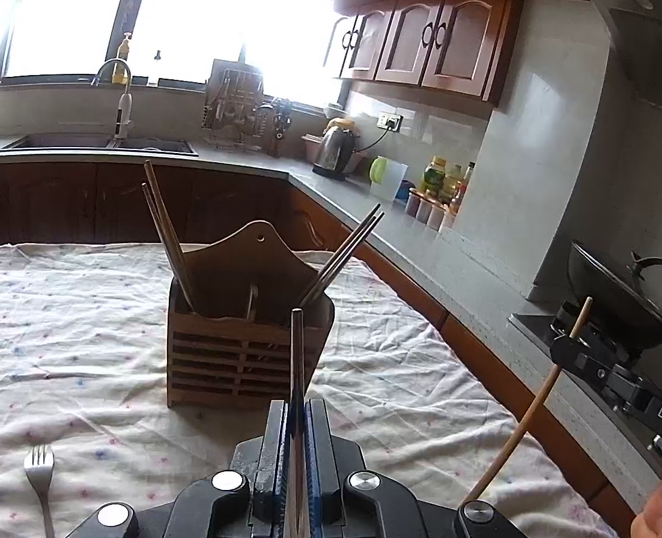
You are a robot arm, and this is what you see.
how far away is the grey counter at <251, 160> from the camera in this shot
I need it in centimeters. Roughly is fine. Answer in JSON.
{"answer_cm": 147}
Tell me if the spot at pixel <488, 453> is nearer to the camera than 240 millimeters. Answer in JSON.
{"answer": false}
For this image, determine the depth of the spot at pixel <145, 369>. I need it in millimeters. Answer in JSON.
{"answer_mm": 365}
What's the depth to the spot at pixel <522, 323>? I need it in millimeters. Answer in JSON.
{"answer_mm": 662}
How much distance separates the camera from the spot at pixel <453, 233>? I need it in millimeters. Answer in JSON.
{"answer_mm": 1113}
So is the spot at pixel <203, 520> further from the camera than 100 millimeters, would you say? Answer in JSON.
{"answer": false}
